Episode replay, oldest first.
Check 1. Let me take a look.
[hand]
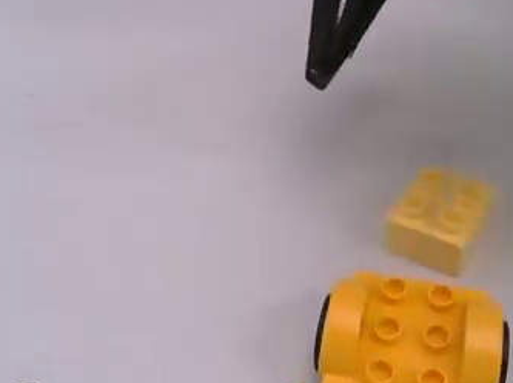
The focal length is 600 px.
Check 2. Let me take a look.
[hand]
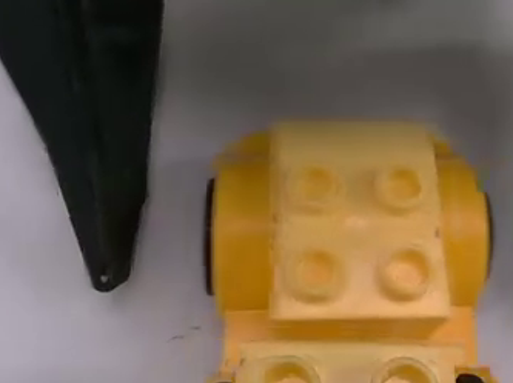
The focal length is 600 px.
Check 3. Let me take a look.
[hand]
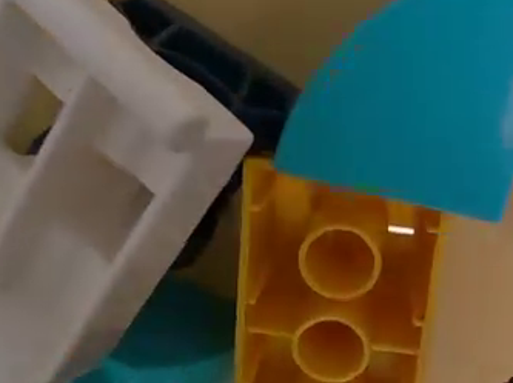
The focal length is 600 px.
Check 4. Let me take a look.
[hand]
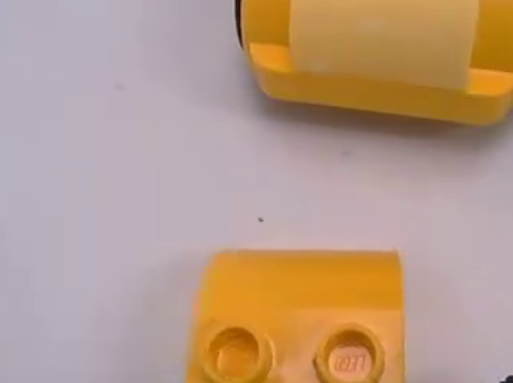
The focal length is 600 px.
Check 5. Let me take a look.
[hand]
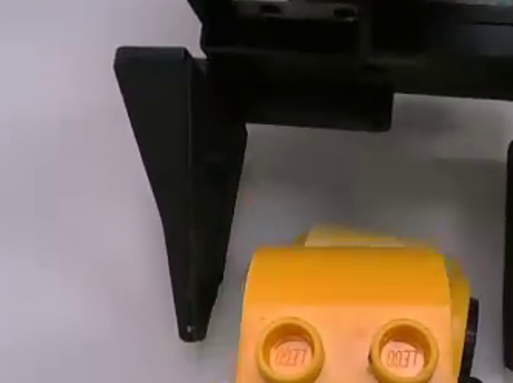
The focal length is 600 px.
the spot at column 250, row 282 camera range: 4 inches
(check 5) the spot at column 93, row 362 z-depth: 7 inches
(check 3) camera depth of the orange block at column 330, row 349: 4 inches
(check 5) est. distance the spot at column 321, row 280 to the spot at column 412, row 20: 3 inches
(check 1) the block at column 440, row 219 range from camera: 9 inches
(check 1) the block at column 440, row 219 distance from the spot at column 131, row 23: 10 inches
